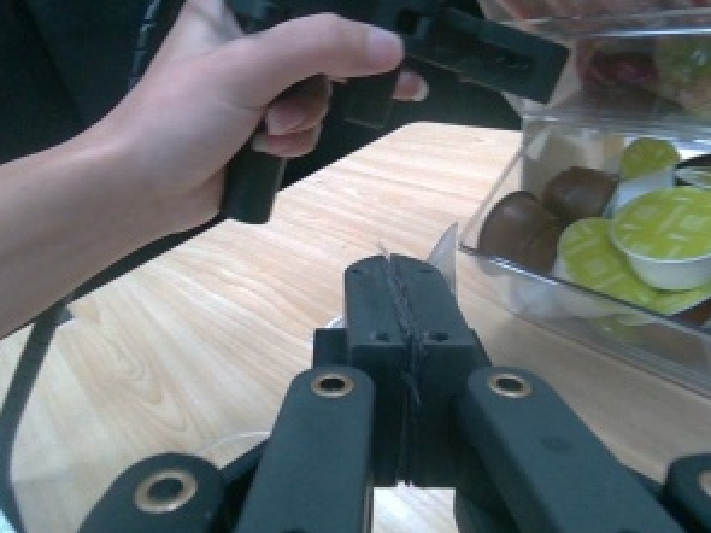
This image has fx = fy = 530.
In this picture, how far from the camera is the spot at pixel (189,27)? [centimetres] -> 20.9 cm
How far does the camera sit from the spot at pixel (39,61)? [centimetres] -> 105.8 cm
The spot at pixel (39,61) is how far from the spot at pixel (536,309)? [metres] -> 1.149 m
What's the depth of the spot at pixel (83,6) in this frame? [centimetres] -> 107.4 cm
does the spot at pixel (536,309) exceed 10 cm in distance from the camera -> Yes
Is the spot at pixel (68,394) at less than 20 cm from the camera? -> No
